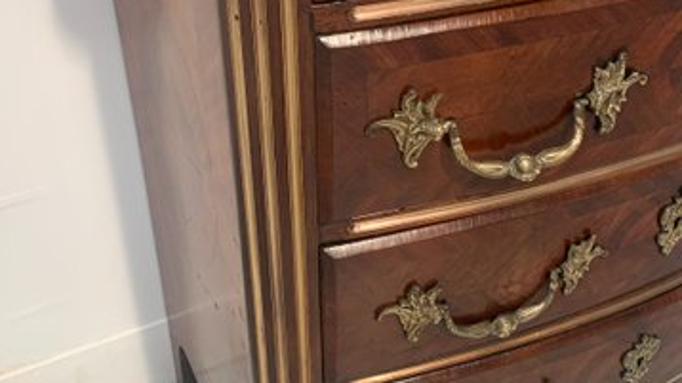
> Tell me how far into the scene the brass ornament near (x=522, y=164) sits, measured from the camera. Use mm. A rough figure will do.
The camera is 961 millimeters from the brass ornament near (x=522, y=164).
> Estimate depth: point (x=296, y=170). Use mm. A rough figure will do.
I'd estimate 924 millimeters.
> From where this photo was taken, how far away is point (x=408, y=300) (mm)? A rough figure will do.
Approximately 1026 millimeters.
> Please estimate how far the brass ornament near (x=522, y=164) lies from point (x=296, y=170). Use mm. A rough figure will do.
186 millimeters or so.
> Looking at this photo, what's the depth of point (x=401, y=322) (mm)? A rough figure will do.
I'd say 1044 millimeters.
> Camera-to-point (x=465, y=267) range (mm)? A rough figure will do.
Point (x=465, y=267) sits about 1038 millimeters away.
